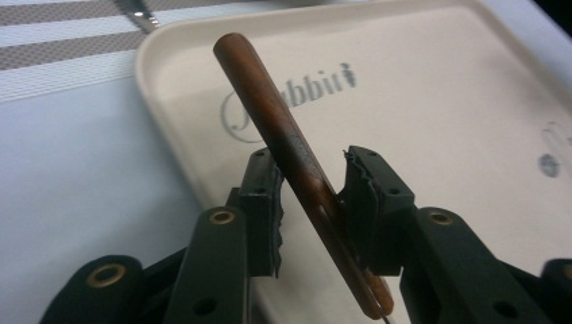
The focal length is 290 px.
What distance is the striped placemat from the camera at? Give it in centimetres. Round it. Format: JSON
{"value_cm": 12}
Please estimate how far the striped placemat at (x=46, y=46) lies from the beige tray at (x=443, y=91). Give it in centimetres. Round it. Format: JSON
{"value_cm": 25}
